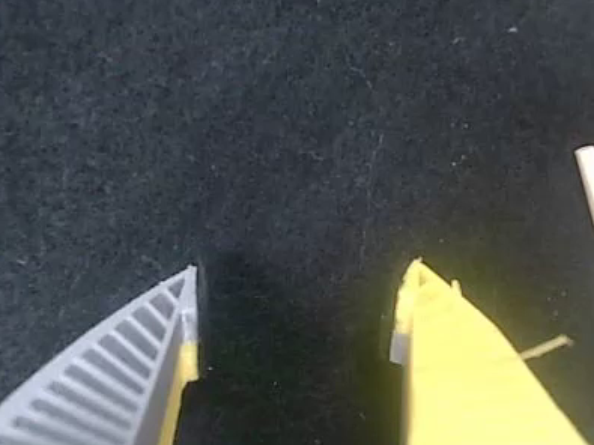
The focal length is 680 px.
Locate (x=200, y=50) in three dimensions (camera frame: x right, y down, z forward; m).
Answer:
(-0.018, -0.032, 0.125)

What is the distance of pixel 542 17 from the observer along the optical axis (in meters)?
0.133

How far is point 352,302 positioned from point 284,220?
0.070ft

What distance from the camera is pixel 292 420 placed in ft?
0.451

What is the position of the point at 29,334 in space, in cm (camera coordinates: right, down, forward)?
(-5.0, 2.1, 12.8)

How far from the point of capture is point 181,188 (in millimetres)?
128

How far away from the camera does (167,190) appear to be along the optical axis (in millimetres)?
128

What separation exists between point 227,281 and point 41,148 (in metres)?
0.043

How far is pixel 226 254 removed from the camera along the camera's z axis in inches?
5.16

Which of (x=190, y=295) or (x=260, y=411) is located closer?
(x=190, y=295)

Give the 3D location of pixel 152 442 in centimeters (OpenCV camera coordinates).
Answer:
(-2.0, 3.0, 9.4)

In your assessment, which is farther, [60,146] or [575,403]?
[575,403]

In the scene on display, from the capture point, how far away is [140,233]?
12.8 centimetres

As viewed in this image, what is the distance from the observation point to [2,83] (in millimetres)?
121

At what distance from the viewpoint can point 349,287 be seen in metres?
0.135

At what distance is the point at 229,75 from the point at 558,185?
69 mm

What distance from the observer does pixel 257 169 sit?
0.130 metres

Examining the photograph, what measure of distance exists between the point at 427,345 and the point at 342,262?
34 mm

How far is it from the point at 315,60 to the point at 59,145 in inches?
1.97
